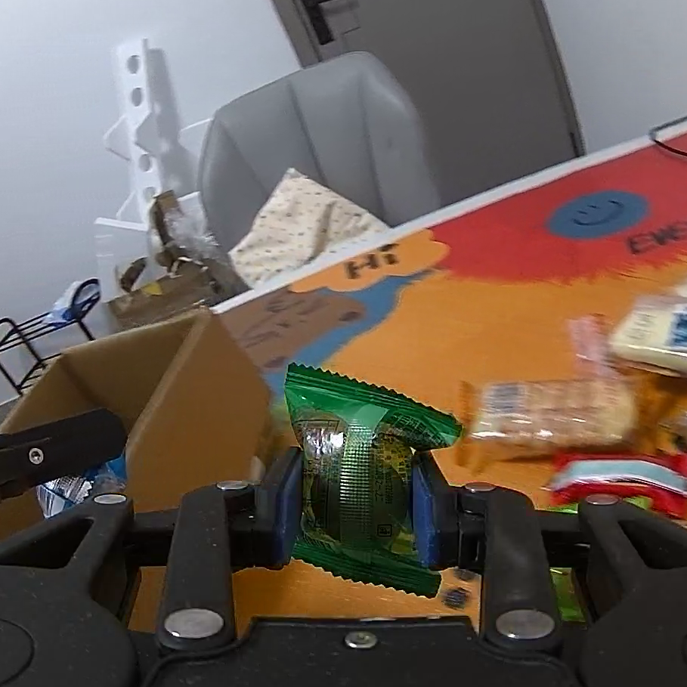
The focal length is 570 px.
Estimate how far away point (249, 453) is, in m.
0.326
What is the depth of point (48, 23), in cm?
161.8
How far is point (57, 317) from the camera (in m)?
1.830
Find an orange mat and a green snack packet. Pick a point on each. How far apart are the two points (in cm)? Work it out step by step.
Orange mat: pixel (496, 311), depth ≈ 41.1 cm
Green snack packet: pixel (360, 476), depth ≈ 12.8 cm
Offset in the image plane ≈ 11.0 cm
Depth offset = 41.1 - 12.8 = 28.3 cm
Total distance = √(offset in the image plane² + depth offset²) = √(11.0² + 28.3²) = 30.4 cm
